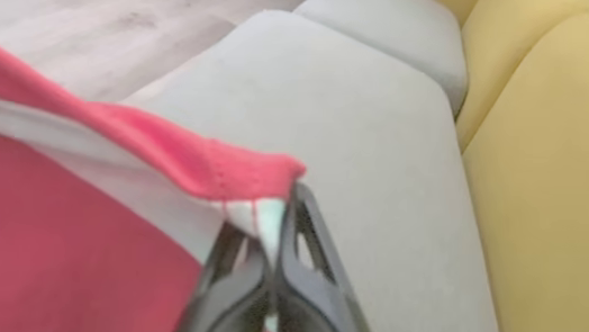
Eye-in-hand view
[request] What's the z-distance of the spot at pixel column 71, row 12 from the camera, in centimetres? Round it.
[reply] Approx. 179 centimetres.
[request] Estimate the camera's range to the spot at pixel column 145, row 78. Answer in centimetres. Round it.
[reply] Approx. 161 centimetres.
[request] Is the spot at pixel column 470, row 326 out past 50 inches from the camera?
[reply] Nope.
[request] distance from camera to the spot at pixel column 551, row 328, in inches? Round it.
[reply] Approx. 26 inches.
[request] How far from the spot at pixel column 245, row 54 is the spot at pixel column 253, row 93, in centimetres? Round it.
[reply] Approx. 18 centimetres.
